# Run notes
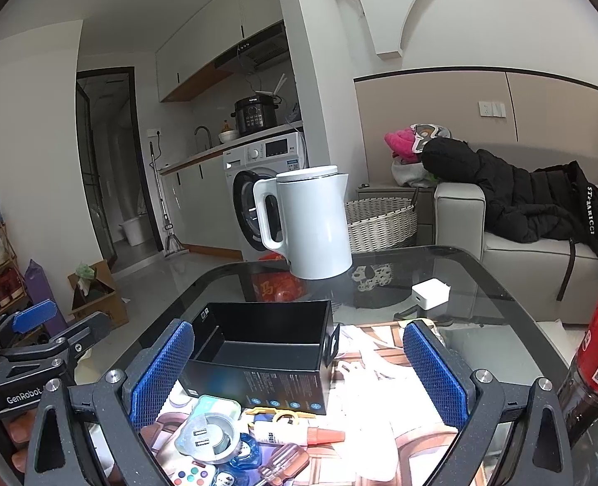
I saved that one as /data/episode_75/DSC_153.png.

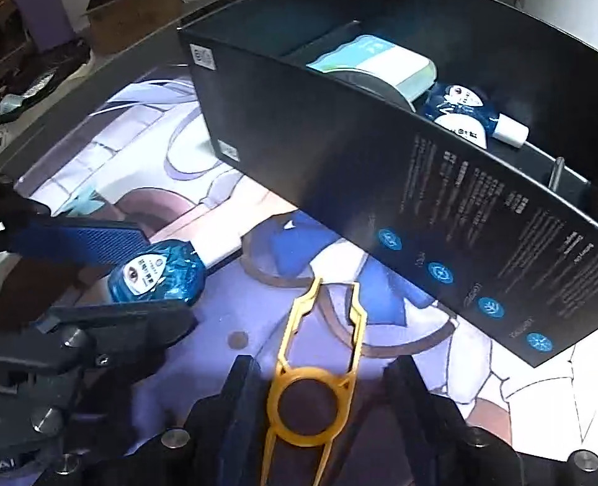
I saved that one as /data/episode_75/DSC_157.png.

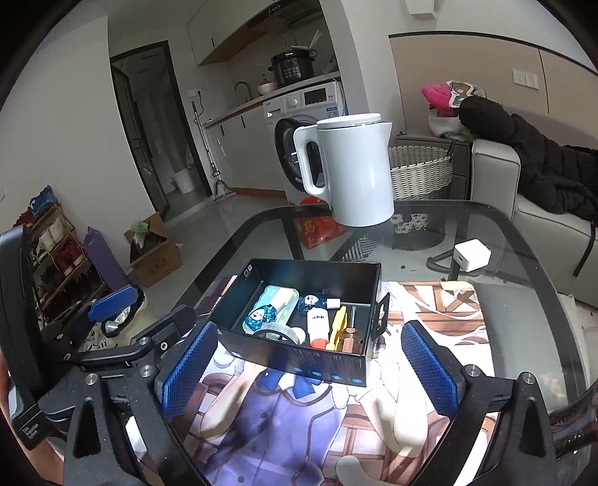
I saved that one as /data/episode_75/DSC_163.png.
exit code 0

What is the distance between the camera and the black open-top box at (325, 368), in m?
0.20 meters
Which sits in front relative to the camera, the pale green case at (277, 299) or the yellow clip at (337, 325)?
the yellow clip
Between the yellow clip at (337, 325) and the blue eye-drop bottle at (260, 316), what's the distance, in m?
0.09 meters
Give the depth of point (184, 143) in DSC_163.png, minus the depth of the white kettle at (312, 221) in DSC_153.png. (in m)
2.49 meters
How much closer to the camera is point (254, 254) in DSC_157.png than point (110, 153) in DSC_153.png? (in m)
2.71 meters
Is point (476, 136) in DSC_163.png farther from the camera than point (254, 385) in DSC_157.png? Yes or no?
yes
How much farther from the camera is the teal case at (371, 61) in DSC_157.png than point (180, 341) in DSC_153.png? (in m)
0.09 meters
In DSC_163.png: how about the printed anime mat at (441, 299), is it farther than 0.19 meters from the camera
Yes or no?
yes
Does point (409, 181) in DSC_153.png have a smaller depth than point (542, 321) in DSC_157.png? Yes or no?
no
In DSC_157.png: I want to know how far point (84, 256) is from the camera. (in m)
0.13 meters
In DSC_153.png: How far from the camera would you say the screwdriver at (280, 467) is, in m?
0.15 meters
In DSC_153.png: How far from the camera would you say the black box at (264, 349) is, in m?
0.33 meters
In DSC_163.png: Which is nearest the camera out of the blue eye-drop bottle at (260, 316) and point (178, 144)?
the blue eye-drop bottle at (260, 316)
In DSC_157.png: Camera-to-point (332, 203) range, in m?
0.14 meters
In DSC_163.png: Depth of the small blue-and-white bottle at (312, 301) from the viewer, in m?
0.30 meters
